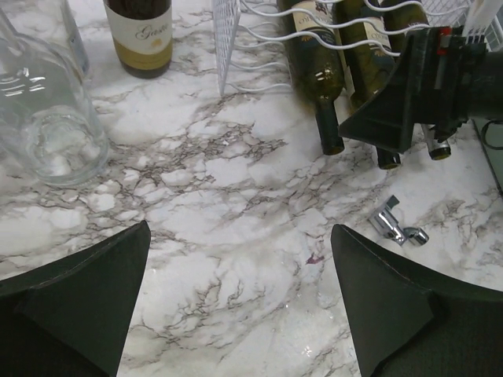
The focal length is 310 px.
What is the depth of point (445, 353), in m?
0.06
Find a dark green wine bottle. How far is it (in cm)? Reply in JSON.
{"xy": [315, 64], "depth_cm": 42.2}
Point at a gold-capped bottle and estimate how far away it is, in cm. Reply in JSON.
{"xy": [140, 23], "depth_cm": 34.2}
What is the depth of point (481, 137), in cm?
54.5
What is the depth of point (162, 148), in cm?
40.7
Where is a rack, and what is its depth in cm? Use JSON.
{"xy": [248, 43], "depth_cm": 49.7}
